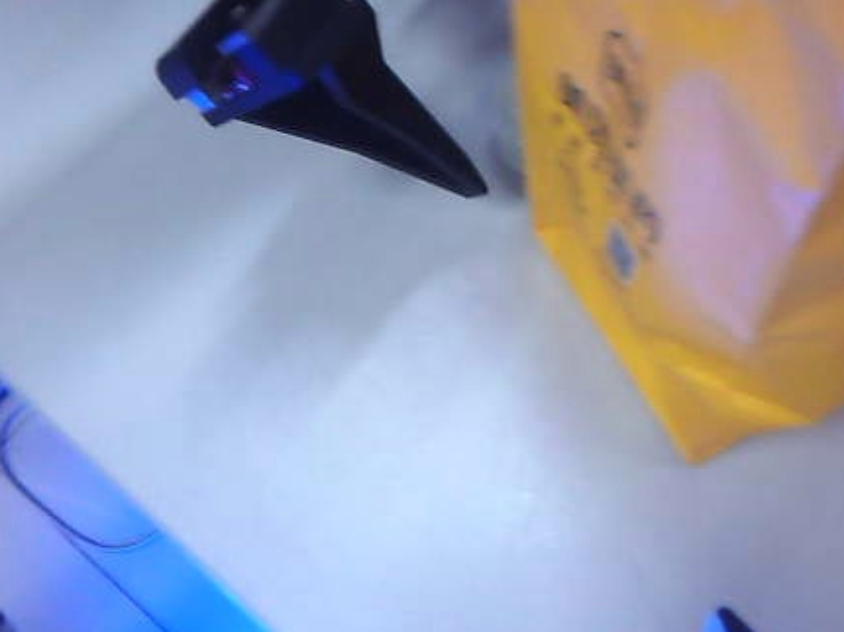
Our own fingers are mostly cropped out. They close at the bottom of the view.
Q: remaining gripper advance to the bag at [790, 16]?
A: 5.7 centimeters along the approach axis.
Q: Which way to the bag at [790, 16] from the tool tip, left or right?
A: Right!
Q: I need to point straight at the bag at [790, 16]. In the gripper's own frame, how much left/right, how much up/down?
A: Shift 5.3 centimeters right and 4.9 centimeters up.
